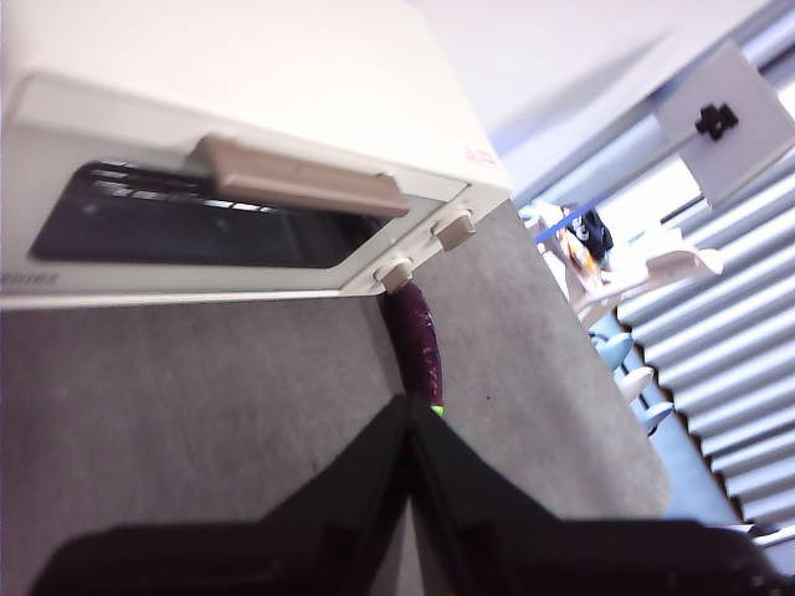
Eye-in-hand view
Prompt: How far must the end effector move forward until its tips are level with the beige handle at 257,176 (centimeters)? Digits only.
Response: 16

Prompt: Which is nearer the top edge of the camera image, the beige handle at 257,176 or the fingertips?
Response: the beige handle at 257,176

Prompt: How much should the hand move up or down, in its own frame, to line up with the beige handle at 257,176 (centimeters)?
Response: up 3

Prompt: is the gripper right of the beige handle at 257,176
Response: yep

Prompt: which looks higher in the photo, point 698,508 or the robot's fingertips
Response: the robot's fingertips

